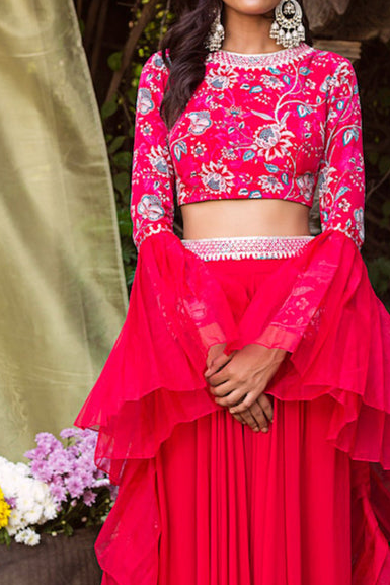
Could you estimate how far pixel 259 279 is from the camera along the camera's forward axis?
191 inches

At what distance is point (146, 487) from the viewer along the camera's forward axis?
195 inches

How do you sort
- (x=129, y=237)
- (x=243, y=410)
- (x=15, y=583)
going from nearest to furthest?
(x=243, y=410)
(x=15, y=583)
(x=129, y=237)

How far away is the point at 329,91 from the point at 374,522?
83 cm

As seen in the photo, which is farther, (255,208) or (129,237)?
(129,237)

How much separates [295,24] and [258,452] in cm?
86

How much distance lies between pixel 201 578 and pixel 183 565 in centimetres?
7

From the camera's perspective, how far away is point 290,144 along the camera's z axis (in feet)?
16.0

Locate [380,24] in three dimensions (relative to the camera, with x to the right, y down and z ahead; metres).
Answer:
(0.54, -0.78, 7.62)

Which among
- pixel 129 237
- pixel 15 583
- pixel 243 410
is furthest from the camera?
pixel 129 237

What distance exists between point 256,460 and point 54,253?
3188mm

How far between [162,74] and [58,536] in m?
2.27

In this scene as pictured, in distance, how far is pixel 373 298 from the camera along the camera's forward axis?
4.86m

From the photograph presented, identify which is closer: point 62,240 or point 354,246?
point 354,246

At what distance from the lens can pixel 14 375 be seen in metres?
7.87

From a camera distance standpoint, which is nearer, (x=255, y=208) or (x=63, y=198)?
(x=255, y=208)

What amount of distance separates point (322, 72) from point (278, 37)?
4.4 inches

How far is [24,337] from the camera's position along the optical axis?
25.8ft

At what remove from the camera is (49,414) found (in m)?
7.87

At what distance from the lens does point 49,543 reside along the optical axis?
698 centimetres

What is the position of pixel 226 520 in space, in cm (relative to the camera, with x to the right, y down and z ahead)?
(6, 41, 474)

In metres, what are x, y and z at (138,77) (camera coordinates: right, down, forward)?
(-0.19, -0.73, 8.97)

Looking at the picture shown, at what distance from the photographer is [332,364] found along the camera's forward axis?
462cm
